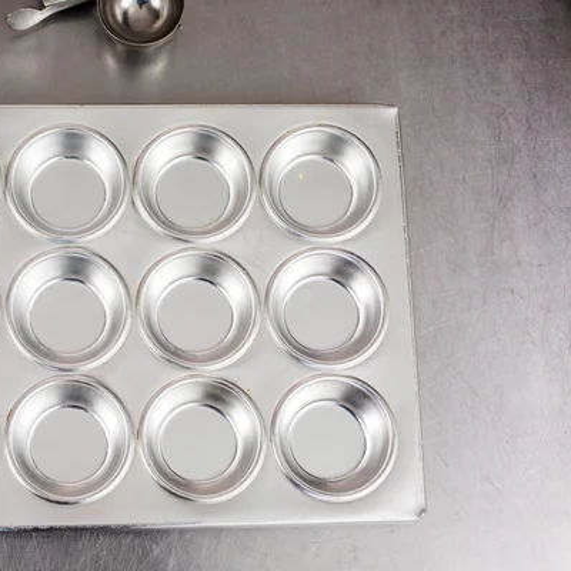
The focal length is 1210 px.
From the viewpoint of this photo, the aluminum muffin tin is 73.0 centimetres away.
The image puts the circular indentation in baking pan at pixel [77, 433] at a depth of 74.0 centimetres.
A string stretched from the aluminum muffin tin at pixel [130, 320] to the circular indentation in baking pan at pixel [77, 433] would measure 7.7 centimetres.
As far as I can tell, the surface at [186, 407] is 74.8 centimetres from the camera.
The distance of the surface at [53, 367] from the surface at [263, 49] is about 25.7 centimetres.
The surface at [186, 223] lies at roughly 76.6 centimetres from the camera.
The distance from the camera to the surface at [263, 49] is 79.9 centimetres.
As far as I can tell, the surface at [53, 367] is 72.3 centimetres from the camera.
